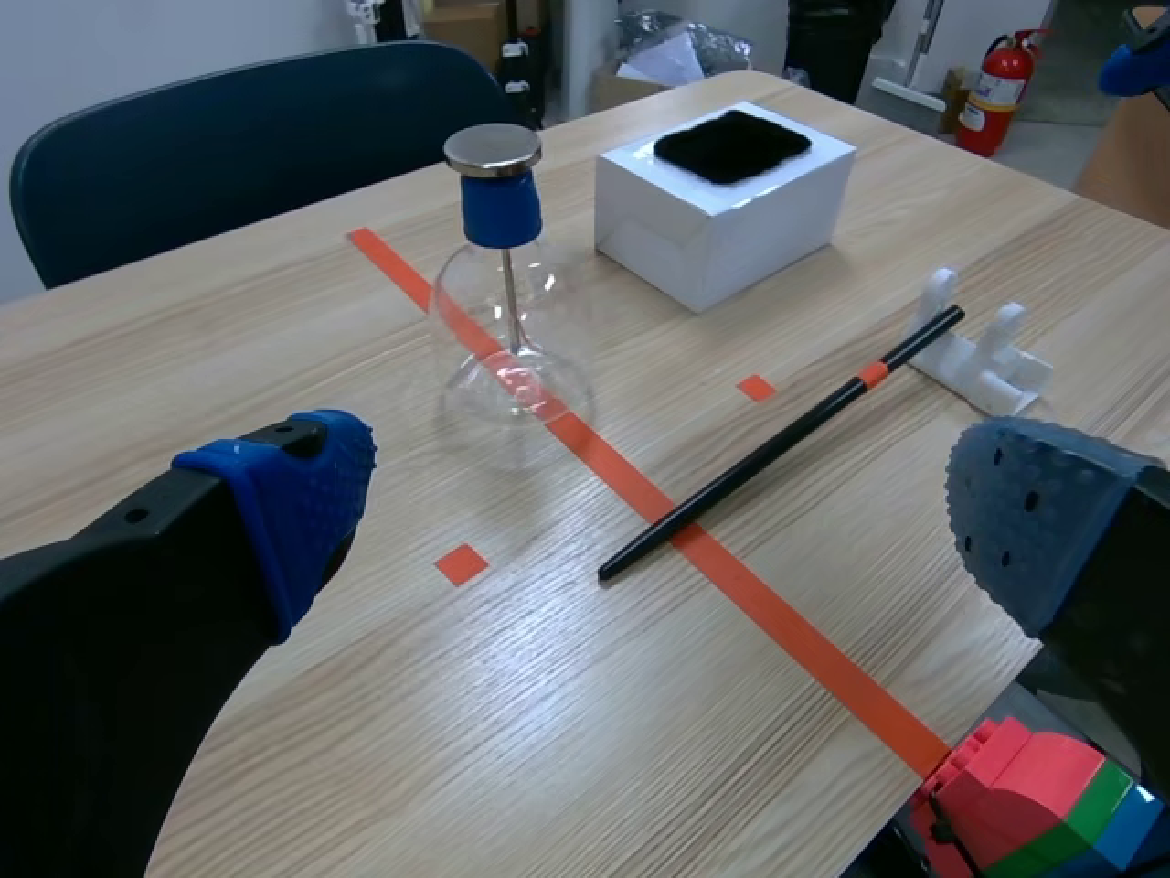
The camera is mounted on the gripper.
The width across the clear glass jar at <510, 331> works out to 88 mm.
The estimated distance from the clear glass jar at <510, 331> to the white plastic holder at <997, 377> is 290 mm.
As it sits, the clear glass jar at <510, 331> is 98 mm tall.
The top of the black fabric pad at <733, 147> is 87 mm above the table.
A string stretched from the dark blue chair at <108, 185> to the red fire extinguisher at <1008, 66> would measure 2481 mm.
